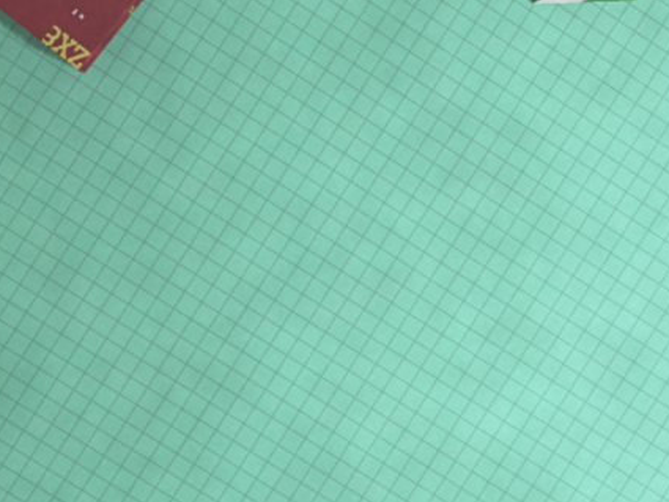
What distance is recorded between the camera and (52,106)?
782 millimetres

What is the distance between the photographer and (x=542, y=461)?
2.668 ft

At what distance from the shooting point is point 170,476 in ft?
2.63

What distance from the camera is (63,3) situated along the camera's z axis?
75.1 cm

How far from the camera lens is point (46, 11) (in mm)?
751

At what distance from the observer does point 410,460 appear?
2.653 ft
